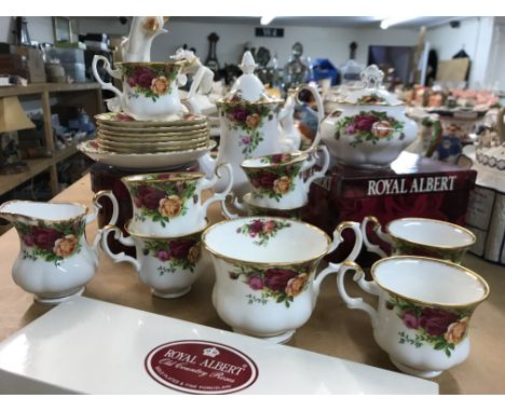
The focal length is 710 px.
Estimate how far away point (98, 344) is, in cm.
63.4
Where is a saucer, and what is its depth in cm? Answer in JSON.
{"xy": [142, 158], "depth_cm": 80.3}
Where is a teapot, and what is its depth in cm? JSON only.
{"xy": [251, 125], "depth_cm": 88.9}
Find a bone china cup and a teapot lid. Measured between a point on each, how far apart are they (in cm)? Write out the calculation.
Bone china cup: at (270, 272), depth ≈ 63.8 cm
Teapot lid: at (370, 91), depth ≈ 82.9 cm
Gap in the image plane ≈ 22.9 cm
Depth gap = 82.9 − 63.8 = 19.1 cm
Total distance = √(gap in the image plane² + depth gap²) = √(22.9² + 19.1²) = 29.8 cm
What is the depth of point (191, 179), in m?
0.728
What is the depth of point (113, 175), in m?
0.822
